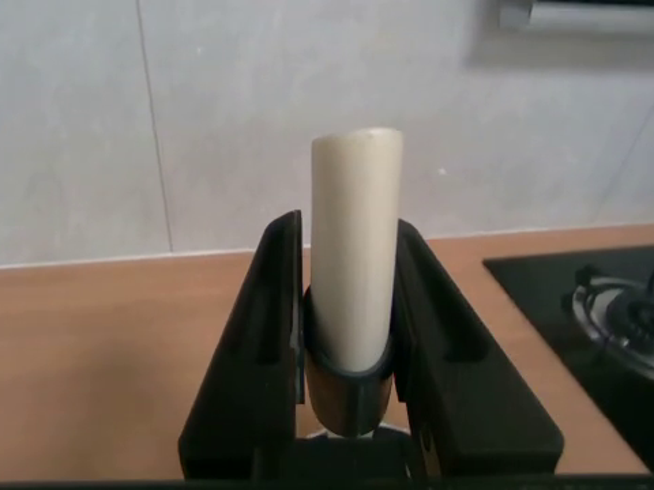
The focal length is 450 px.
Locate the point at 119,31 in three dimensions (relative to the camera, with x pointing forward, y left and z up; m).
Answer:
(0.487, 0.235, 0.240)

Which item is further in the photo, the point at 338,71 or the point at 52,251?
the point at 52,251

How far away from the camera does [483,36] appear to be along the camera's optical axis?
0.540 meters

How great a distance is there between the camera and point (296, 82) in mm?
539

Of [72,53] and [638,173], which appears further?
[638,173]

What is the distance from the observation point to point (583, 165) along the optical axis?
0.708 metres

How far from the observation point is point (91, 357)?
0.510 metres

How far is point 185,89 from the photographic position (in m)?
0.526

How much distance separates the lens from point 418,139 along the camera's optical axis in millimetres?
609

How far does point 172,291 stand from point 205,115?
0.249m

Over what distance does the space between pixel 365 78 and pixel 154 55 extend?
25.0cm

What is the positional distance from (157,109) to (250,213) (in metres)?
0.201

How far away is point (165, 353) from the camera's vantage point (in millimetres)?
532

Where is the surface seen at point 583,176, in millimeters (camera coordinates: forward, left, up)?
(723, -409, 110)

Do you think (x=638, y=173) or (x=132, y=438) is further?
(x=638, y=173)

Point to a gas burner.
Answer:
[650, 320]

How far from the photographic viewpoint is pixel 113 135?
0.566 metres

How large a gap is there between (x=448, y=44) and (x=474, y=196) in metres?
0.244
